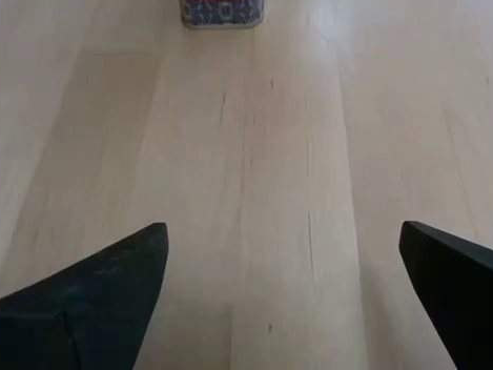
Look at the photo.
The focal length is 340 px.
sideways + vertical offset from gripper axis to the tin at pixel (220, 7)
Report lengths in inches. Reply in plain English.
Shift 1.1 inches left and 3.1 inches up.
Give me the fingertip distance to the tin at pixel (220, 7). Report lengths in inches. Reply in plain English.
approx 5.5 inches
